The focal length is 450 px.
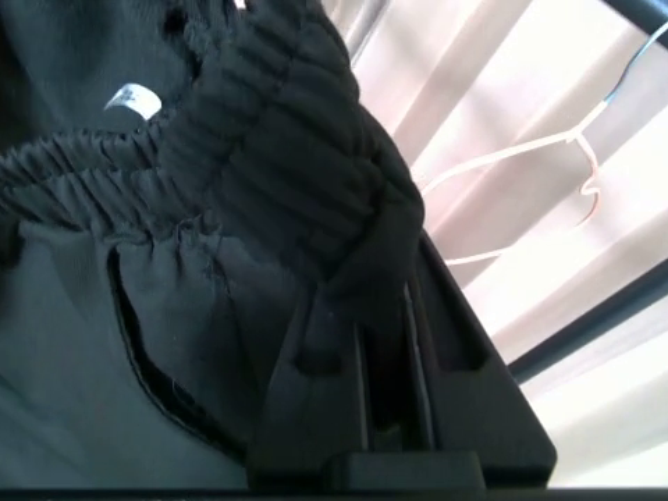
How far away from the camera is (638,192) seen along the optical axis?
0.65 m

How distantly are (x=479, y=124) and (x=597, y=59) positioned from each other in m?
0.19

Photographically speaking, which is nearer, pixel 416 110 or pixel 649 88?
pixel 649 88

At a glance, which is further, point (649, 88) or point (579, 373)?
point (579, 373)

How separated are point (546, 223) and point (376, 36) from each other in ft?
1.41

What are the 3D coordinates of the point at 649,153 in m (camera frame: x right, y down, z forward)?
(0.445, -0.137, 0.617)

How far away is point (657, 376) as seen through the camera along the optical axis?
721 mm

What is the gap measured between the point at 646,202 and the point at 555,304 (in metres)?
0.23

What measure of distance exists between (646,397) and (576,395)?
0.358 feet

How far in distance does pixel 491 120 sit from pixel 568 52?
14.3cm

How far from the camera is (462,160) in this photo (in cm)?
78.2

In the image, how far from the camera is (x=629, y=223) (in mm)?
669

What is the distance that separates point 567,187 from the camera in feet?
2.32

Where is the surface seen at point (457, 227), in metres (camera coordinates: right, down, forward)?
(0.232, -0.043, 0.835)

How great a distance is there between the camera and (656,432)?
0.75m

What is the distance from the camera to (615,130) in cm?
63.0

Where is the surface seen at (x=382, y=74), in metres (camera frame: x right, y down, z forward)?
(0.086, -0.312, 0.788)

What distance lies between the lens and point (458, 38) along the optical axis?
71.6 cm

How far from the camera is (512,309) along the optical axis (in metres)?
0.83

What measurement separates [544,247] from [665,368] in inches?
10.62
